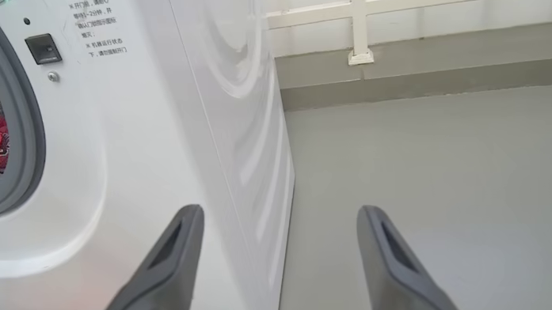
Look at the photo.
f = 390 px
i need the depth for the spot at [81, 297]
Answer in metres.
0.475 m
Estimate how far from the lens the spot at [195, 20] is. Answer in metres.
0.364 m
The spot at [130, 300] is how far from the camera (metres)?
0.074 m
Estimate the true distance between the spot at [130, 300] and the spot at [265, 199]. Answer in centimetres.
50.8 cm
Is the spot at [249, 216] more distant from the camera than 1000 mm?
Nope
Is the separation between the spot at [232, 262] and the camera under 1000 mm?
Yep
